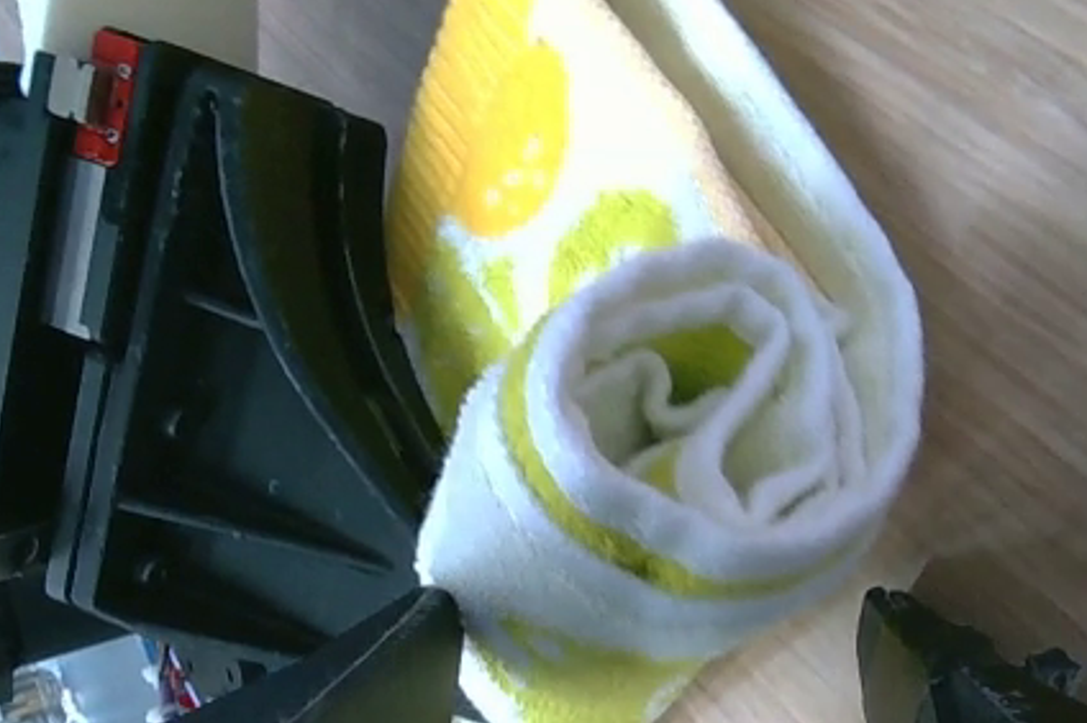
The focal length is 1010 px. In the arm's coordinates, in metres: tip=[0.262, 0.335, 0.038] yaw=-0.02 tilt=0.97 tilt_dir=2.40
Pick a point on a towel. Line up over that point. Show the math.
Towel: pixel (657, 306)
Where the gripper would land: (656, 617)
Offset right in the picture ≈ 0.008 m
Offset up in the picture ≈ 0.046 m
Picture right, in the arm's axes = (cos(yaw), sin(yaw)) = (cos(-0.02), sin(-0.02)) = (1.000, -0.020)
Picture up, in the arm's axes = (-sin(yaw), cos(yaw)) = (0.020, 1.000)
Move = offset right × picture right + offset up × picture up = 0.008 × (1.000, -0.020) + 0.046 × (0.020, 1.000) = (0.009, 0.046) m
New position = tip + move = (0.262, 0.335) + (0.009, 0.046) = (0.271, 0.381) m
Length of the move = √(0.009² + 0.046²) = 0.047 m
Lined up before the move (within 0.02 m)? 0.047 ≥ 0.02, so no
